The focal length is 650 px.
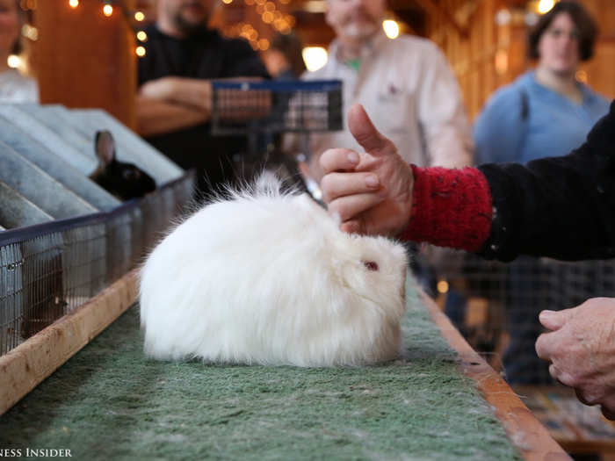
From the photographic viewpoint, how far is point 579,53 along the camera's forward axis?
8.89 feet

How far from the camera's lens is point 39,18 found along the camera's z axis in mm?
1688

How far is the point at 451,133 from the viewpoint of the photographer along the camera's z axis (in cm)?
214

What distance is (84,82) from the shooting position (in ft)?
6.09

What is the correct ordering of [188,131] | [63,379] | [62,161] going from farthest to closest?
[188,131]
[62,161]
[63,379]

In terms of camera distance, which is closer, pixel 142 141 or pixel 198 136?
pixel 142 141

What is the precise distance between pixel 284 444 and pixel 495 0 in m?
7.47

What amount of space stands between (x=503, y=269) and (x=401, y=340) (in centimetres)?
195

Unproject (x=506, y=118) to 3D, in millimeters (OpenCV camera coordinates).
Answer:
(795, -446, 2607)

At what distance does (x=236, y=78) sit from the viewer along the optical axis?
2.38 metres

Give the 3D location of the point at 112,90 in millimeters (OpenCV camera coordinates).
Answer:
(-579, -414, 1932)

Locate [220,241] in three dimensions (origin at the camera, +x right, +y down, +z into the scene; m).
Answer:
(-0.12, 0.01, 0.88)

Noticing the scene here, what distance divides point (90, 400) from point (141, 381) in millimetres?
83

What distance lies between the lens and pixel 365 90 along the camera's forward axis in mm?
2176

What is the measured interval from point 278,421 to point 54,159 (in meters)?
0.79

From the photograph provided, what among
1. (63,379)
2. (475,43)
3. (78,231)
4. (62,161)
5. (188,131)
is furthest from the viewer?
(475,43)

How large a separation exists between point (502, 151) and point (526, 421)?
6.84ft

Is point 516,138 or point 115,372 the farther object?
point 516,138

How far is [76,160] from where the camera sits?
1.38 m

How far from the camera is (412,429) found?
0.62 metres

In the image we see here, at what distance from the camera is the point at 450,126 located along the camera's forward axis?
7.05ft

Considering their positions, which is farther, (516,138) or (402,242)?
(516,138)

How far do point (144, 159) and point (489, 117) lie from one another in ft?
4.96
